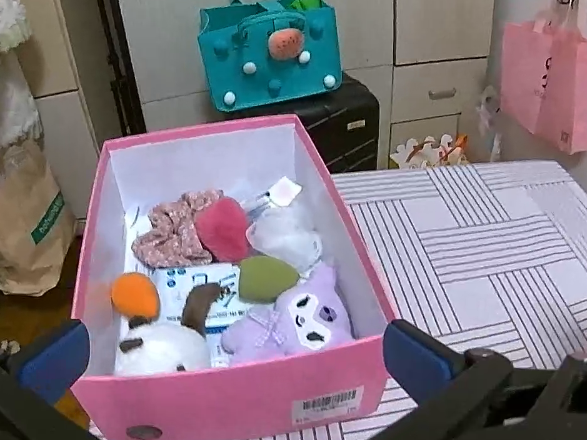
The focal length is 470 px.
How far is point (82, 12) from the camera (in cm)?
115.2
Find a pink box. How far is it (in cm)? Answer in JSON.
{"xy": [227, 405], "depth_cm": 27.1}
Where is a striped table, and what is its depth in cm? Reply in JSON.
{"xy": [508, 280], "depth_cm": 39.6}
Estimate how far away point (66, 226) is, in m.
1.203
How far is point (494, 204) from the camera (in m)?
0.486
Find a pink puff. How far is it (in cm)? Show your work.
Pixel: (224, 230)
Edges: (202, 244), (248, 219)
Size in the image = √((248 - 202)² + (244 - 219)²) = 52 px
Actual size ≈ 4.8 cm
Depth = focal length × actual size / size in the image = 470 × 4.8 / 52 = 43.4 cm
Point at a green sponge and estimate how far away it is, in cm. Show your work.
Pixel: (267, 277)
Edges: (239, 279), (299, 279)
Size in the image = 299 - 239 = 60 px
Actual size ≈ 4.9 cm
Depth = focal length × actual size / size in the image = 470 × 4.9 / 60 = 38.4 cm
